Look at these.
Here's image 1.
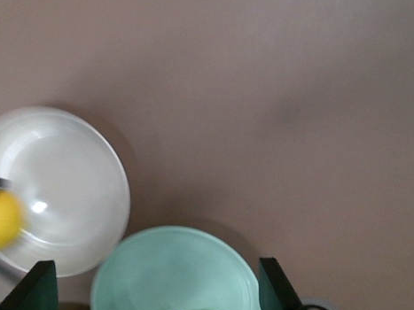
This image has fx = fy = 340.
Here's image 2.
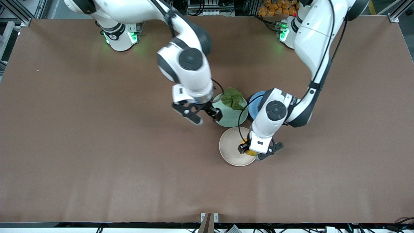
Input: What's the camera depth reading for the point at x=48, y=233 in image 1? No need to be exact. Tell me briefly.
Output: Approximately 42 cm.
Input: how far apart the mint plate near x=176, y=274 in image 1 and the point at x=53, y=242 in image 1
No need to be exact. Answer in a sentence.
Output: It's about 16 cm.
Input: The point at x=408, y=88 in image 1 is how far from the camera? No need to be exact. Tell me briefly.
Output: Depth: 36 cm.
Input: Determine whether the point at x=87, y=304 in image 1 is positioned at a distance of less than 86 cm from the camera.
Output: yep
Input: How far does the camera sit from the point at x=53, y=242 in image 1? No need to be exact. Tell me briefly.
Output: Around 42 cm.
